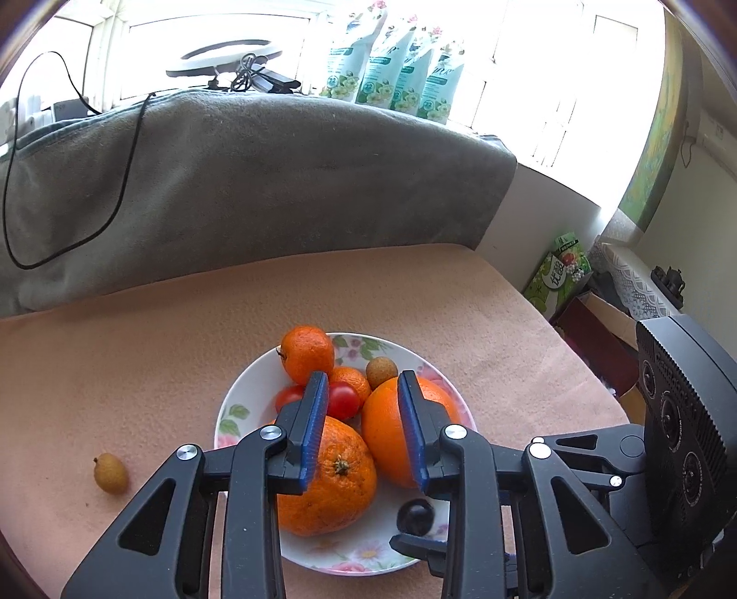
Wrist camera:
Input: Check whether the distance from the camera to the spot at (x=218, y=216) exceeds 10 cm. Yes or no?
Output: Yes.
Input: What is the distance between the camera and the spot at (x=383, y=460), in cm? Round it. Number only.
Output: 15
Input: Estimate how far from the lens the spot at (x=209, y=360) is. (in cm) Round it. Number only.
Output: 21
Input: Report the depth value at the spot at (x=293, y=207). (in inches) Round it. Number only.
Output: 10
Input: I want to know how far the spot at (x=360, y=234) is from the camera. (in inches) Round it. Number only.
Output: 13
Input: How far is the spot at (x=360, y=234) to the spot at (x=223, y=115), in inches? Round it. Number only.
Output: 8
